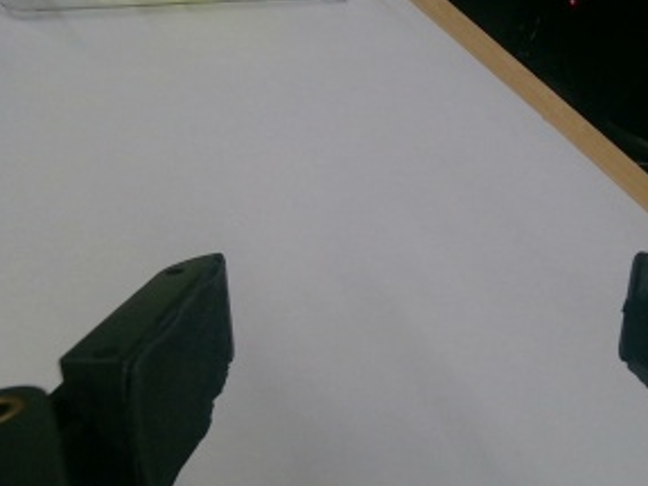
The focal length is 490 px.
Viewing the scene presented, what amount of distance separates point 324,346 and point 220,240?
0.070 m

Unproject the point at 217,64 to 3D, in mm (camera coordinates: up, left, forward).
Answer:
(112, 65, 319)

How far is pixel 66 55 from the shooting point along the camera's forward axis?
0.286m

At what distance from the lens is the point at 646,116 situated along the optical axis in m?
1.520

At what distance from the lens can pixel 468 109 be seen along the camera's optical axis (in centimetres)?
37.1

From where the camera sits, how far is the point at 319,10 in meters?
0.397

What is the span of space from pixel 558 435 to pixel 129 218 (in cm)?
22.2

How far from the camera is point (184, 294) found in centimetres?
8.0

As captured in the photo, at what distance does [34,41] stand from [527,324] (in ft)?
1.010

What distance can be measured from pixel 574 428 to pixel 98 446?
22.7 centimetres

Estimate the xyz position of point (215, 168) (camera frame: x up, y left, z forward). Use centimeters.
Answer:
(3.9, 5.5, 26.5)

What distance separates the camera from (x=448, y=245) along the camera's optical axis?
27.6 centimetres

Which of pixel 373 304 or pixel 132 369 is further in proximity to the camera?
pixel 373 304

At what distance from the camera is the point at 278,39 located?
35.6 cm

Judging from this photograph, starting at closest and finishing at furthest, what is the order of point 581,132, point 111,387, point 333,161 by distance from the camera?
point 111,387
point 333,161
point 581,132

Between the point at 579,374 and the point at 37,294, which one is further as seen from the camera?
the point at 579,374

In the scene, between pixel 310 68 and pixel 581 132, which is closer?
pixel 310 68

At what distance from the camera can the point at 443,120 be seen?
352mm

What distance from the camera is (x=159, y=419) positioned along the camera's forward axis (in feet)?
0.229

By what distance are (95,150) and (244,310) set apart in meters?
0.111

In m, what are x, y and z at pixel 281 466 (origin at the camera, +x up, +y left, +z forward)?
(-0.083, 0.015, 0.183)

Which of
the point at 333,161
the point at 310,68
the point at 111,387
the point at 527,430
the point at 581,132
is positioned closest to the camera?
the point at 111,387

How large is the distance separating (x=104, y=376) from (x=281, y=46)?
326 mm
